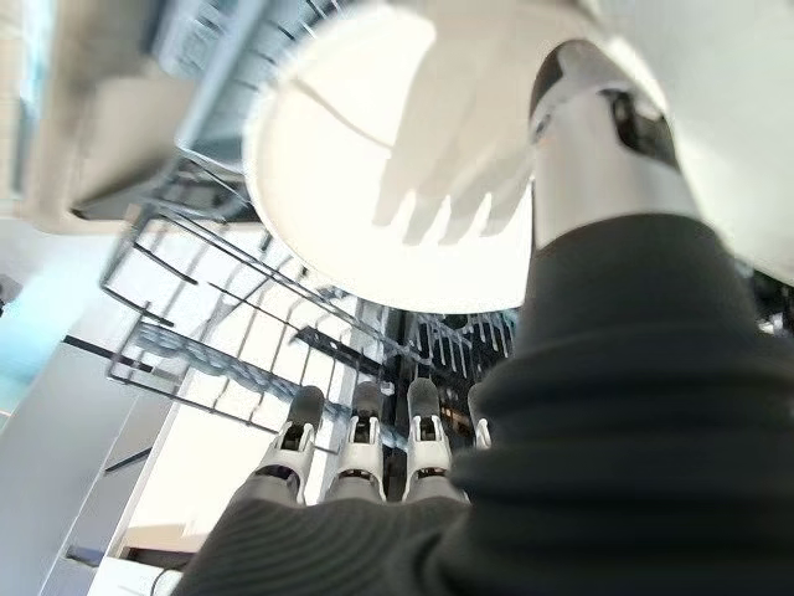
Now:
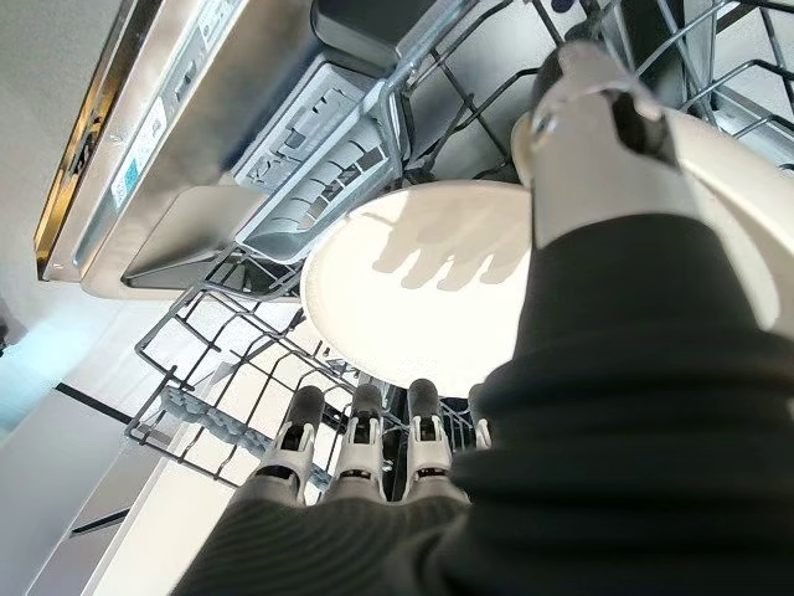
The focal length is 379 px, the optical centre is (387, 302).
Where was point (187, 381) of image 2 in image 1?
[166, 317]
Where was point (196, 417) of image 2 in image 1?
[176, 353]
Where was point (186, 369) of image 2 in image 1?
[162, 304]
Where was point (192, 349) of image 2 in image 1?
[166, 283]
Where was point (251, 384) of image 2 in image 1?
[236, 317]
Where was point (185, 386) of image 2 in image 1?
[163, 322]
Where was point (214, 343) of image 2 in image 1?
[188, 275]
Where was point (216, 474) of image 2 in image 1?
[212, 408]
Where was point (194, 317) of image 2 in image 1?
[159, 248]
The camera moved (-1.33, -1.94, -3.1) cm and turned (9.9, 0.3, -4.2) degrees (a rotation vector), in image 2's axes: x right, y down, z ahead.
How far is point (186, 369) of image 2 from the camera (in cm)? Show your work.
In image 1: (162, 304)
Lens distortion: small
Corrected for the turn = (162, 304) rotated by (-9.9, -0.3, 4.2) degrees = (155, 353)
Parallax in x = 155 - 186 = -31 px
Pixels from centre = 155 - 387 = -232 px
Depth = (focal length × move right - pixels from centre × move ahead) / parallax = (379 × (-1.33) - (-232) × (-3.1)) / (-31) = (-504.07 - 719.2) / (-31) = -1223.27 / (-31) = 39.5 cm
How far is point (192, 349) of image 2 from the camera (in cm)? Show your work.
In image 1: (166, 283)
Lens distortion: small
Corrected for the turn = (166, 283) rotated by (-9.9, -0.3, 4.2) degrees = (162, 332)
Parallax in x = 162 - 192 = -30 px
Pixels from centre = 162 - 387 = -225 px
Depth = (focal length × move right - pixels from centre × move ahead) / parallax = (379 × (-1.33) - (-225) × (-3.1)) / (-30) = (-504.07 - 697.5) / (-30) = -1201.57 / (-30) = 40.1 cm
